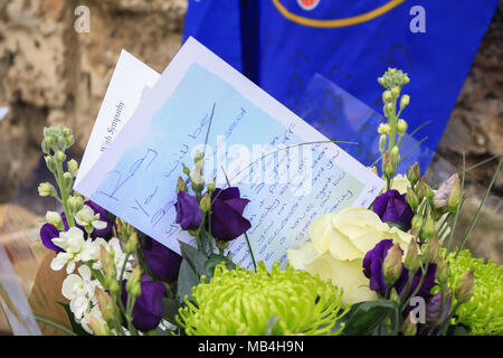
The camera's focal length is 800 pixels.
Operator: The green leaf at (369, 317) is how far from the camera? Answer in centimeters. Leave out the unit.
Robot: 53.9
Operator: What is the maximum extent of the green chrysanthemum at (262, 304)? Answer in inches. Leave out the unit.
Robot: 4.2
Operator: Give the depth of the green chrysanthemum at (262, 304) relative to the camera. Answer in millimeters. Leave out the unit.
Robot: 513
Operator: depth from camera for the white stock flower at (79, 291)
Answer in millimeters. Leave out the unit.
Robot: 586
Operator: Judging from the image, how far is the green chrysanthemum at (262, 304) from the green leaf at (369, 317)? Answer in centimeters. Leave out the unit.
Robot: 7.8
